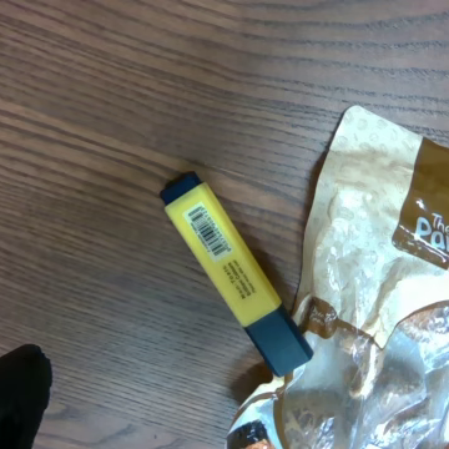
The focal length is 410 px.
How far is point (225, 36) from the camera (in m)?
0.203
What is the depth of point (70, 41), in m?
0.201
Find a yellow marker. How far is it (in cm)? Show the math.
Location: (193, 207)
Opposite edges: (175, 181), (298, 366)
Span in the image = sqrt((298 - 175)**2 + (366 - 181)**2) = 222 px
True span ~ 11.5 cm
Depth = focal length * true span / span in the image = 410 * 11.5 / 222 = 21.2 cm
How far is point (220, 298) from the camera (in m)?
0.229
